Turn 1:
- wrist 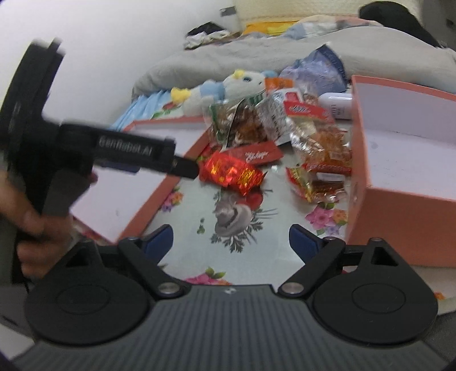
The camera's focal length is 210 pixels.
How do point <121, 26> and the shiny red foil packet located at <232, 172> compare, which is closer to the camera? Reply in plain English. Of point <121, 26> and the shiny red foil packet located at <232, 172>, the camera is closer to the shiny red foil packet located at <232, 172>.
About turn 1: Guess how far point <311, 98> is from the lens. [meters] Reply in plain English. Seen from the camera, point <311, 98> lies at a depth of 0.395 m.
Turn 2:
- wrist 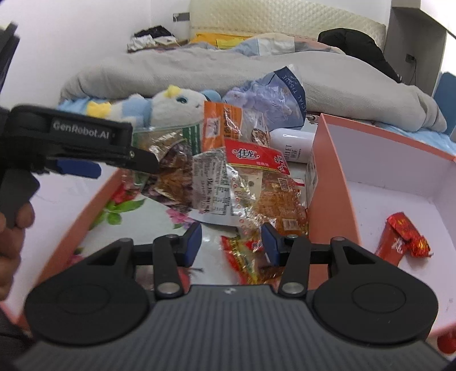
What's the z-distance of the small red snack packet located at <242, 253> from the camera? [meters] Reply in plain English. The camera's distance to the small red snack packet located at <242, 253> comes out to 0.227 m.
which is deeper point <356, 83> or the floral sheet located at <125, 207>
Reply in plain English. In terms of distance to the camera, between point <356, 83> and the floral sheet located at <125, 207> the larger belongs to point <356, 83>.
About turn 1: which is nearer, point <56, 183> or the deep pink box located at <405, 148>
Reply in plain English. Looking at point <56, 183> and the deep pink box located at <405, 148>, the camera sits closer to point <56, 183>.
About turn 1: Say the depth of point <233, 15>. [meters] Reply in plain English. From the lens, point <233, 15> is about 1.710 m away.
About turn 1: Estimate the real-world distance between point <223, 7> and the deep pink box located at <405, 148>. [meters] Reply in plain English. The distance separating point <223, 7> and the deep pink box located at <405, 148> is roughly 2.220 m.
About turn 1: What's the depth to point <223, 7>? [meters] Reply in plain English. The depth of point <223, 7> is 1.683 m.
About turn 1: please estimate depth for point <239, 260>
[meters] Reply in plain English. Point <239, 260> appears at a camera distance of 0.253 m.
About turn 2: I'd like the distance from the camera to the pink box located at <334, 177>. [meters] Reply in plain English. The pink box located at <334, 177> has a depth from the camera of 0.200 m.
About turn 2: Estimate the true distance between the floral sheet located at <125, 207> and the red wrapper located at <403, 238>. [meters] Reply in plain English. The floral sheet located at <125, 207> and the red wrapper located at <403, 238> sit about 0.419 m from each other.
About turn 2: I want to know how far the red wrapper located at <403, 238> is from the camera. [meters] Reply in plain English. The z-distance from the camera to the red wrapper located at <403, 238> is 0.228 m.
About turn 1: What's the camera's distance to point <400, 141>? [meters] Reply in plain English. The distance between the lens and point <400, 141> is 0.325 m.
